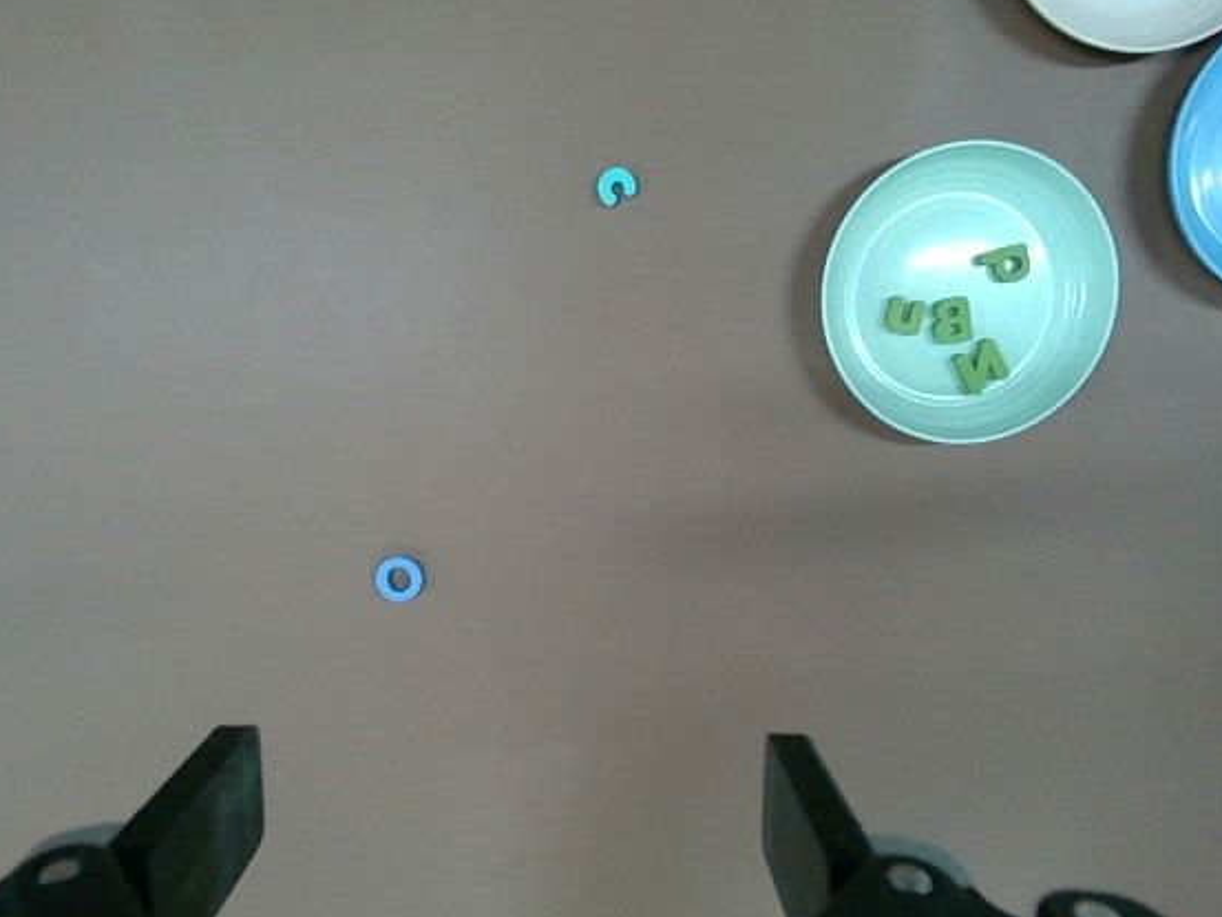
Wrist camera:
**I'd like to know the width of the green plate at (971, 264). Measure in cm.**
19.4 cm.

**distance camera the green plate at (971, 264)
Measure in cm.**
57.9 cm.

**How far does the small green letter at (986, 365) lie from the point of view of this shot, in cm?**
58.4 cm.

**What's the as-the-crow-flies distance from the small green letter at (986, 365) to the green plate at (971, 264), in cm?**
7.0 cm.

